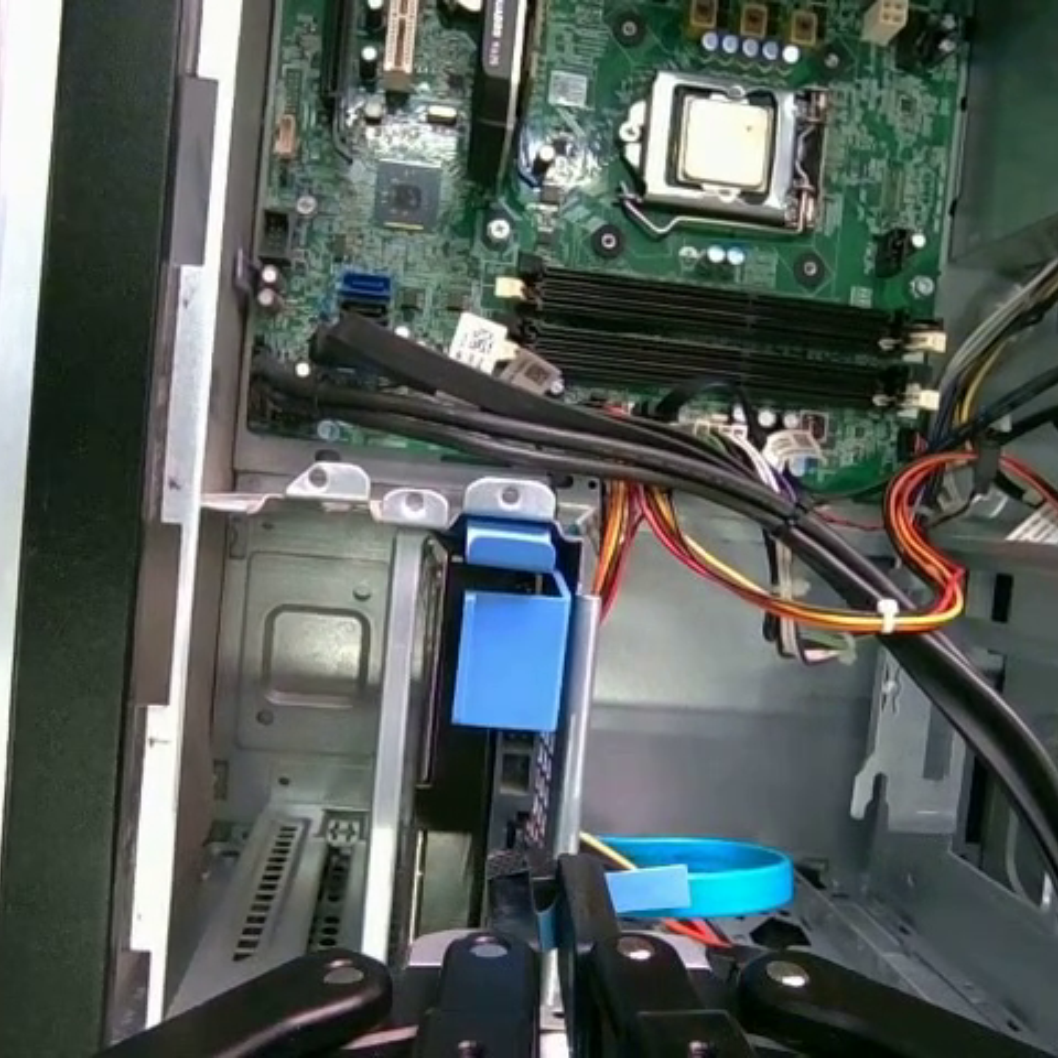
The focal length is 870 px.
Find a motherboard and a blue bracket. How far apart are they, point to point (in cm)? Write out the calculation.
Motherboard: at (653, 197), depth ≈ 30.3 cm
Blue bracket: at (510, 671), depth ≈ 16.7 cm
Difference across the image ≈ 15.4 cm
Depth difference = 30.3 − 16.7 = 13.6 cm
Total distance = √(difference across the image² + depth difference²) = √(15.4² + 13.6²) = 20.5 cm
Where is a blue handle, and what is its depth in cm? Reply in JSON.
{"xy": [737, 880], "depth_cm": 17.3}
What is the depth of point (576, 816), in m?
0.180
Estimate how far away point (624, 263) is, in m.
0.306
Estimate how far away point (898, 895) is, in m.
0.313
